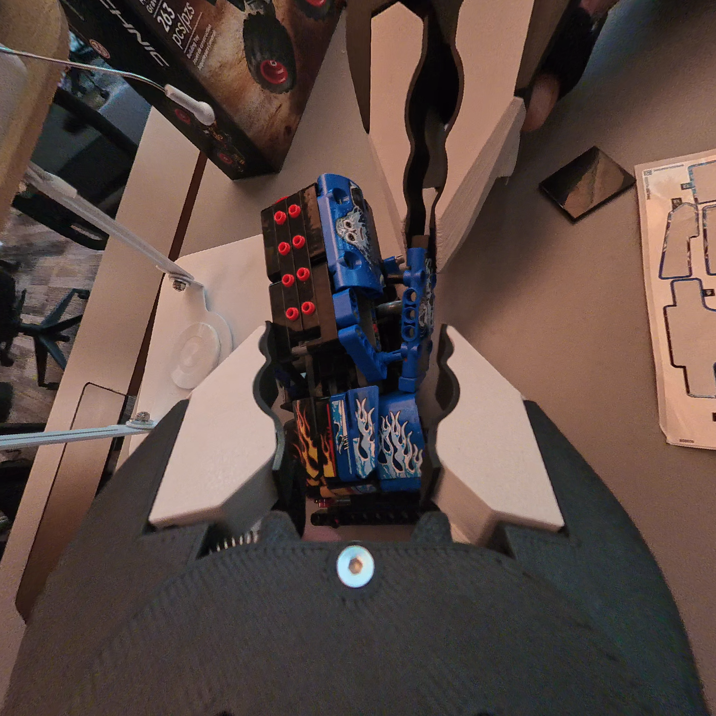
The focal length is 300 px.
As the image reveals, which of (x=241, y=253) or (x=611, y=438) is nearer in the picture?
(x=611, y=438)

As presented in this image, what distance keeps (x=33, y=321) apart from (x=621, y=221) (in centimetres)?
344.8

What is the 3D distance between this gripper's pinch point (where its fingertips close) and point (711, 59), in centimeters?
23.0

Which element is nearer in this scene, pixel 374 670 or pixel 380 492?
pixel 374 670

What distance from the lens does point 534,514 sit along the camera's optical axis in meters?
0.060

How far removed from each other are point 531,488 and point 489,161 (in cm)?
11.6

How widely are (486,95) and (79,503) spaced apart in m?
0.474

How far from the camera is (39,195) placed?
0.872 m

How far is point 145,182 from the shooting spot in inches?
15.88

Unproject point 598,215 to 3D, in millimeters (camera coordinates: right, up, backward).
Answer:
(131, 78, -164)

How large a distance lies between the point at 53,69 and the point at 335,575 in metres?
0.242

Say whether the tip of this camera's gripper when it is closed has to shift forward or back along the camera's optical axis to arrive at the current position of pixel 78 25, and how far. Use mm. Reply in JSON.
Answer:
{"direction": "forward", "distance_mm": 43}

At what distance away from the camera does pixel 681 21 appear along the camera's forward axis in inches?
6.49

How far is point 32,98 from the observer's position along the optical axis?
0.138m

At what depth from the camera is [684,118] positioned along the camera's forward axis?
0.510 feet

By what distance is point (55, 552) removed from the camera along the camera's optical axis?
1.053 feet

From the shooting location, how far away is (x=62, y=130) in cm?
71.9

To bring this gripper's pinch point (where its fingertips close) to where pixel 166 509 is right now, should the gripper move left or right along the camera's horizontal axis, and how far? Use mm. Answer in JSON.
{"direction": "left", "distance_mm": 39}

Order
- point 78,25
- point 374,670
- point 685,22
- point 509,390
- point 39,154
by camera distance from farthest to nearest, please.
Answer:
point 39,154 > point 78,25 > point 685,22 > point 509,390 > point 374,670

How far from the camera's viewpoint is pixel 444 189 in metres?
0.123

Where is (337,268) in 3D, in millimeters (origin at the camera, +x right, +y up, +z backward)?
(-9, 38, -127)

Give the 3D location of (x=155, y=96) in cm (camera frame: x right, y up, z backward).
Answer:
(-15.9, 20.5, -23.5)

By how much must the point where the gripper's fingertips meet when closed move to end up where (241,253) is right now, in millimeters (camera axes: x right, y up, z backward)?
(-110, 83, -132)

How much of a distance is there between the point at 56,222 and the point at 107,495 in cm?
132.3

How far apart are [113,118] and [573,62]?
1158 mm

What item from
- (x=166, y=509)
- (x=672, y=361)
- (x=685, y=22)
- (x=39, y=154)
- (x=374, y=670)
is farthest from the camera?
(x=39, y=154)
